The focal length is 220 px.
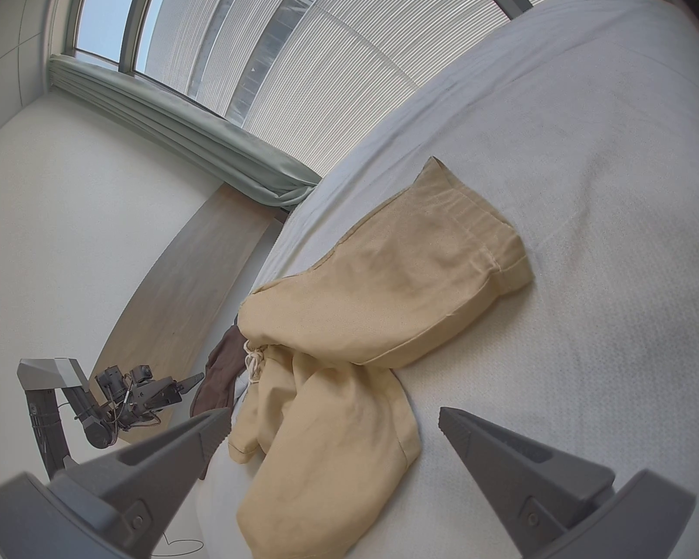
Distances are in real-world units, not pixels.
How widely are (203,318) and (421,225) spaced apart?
1.040m

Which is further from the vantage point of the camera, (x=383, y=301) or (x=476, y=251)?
(x=383, y=301)

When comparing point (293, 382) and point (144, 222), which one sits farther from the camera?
point (144, 222)

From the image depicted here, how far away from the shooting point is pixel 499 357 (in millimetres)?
107

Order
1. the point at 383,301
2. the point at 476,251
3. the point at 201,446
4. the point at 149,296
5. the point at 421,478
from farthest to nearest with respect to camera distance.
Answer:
1. the point at 149,296
2. the point at 383,301
3. the point at 476,251
4. the point at 421,478
5. the point at 201,446

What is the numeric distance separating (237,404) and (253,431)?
243 millimetres

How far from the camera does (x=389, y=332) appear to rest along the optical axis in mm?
146

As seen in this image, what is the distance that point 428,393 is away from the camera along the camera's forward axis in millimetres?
130

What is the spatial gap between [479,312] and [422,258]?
74 millimetres

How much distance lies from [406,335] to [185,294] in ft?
3.605

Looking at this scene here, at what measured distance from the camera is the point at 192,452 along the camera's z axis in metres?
0.053

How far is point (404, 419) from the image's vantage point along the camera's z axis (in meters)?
0.128

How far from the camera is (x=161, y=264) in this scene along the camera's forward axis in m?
0.865

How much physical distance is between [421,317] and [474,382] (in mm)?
51

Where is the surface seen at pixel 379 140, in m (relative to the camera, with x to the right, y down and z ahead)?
(0.101, -0.451, 0.669)

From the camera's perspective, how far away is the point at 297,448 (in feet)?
0.443

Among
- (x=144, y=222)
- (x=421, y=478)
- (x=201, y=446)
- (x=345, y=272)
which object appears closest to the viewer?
(x=201, y=446)

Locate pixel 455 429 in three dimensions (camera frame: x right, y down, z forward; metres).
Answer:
(0.044, 0.059, 0.074)

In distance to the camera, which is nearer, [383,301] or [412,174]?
[383,301]

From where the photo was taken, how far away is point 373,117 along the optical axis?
3.309ft

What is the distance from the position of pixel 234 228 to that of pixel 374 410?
1.287 m

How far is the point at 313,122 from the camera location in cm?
106.3

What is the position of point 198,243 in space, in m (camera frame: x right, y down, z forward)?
(-0.774, -0.199, 1.016)
